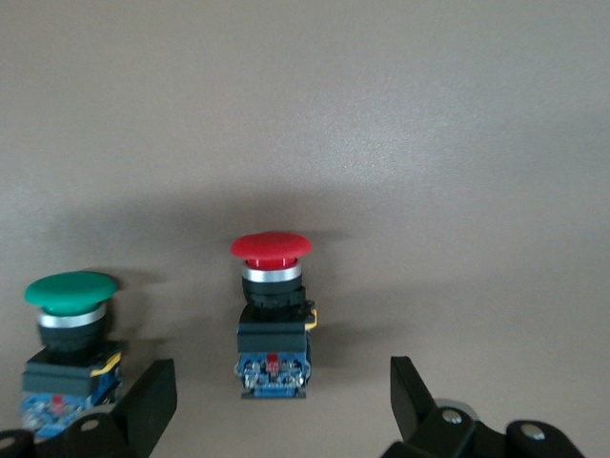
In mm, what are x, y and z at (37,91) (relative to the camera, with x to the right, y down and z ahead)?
(-139, -72, 188)

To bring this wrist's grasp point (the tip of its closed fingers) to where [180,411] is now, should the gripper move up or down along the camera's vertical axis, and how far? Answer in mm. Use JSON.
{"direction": "down", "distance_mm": 45}

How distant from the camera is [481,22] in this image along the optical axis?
0.601 ft

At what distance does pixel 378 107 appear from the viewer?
0.189 metres

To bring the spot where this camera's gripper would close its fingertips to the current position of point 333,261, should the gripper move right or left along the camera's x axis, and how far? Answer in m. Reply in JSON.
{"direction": "right", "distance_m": 0.025}

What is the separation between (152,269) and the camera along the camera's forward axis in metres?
0.201

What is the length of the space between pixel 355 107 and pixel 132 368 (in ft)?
0.624

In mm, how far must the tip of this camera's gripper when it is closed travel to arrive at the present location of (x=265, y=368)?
21

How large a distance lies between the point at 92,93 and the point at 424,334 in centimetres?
21.8

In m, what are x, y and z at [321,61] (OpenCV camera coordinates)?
(0.007, -0.085, 0.186)

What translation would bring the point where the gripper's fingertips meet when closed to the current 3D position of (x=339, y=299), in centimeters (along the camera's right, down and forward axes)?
(2.9, -2.2, 3.9)

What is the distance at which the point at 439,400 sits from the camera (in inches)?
7.96

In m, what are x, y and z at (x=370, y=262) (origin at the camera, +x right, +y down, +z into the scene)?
(0.034, 0.018, 0.200)

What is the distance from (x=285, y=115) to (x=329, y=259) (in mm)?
79

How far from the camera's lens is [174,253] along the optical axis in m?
0.200

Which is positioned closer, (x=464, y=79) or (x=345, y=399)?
(x=464, y=79)

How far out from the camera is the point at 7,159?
0.632 feet

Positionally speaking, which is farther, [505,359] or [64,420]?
[505,359]

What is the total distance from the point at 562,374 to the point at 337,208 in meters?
0.160

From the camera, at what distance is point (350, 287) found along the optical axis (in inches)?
7.96

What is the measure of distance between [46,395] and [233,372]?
92 mm

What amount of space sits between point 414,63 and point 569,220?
0.118m

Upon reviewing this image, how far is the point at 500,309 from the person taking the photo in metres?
0.203

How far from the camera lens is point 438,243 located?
19.8 cm
